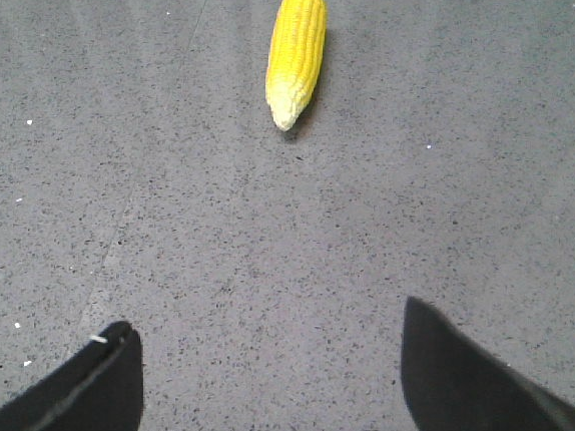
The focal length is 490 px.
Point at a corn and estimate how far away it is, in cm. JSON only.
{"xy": [296, 54], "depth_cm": 41.4}
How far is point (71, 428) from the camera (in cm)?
8.0
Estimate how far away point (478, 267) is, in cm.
32.5
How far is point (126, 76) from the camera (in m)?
0.464
